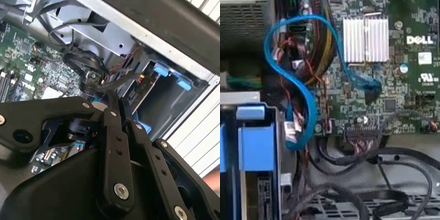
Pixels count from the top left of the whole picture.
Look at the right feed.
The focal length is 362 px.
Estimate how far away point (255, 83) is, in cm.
28.9
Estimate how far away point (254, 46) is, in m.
0.317
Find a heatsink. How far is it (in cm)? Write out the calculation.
Location: (366, 40)
Opposite edges: (365, 17), (365, 62)
Size in pixels = 62 - 17 = 45 px
Physical size ≈ 4.2 cm
Depth = focal length * physical size / size in pixels = 362 * 4.2 / 45 = 33.8 cm
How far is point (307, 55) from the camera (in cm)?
29.5
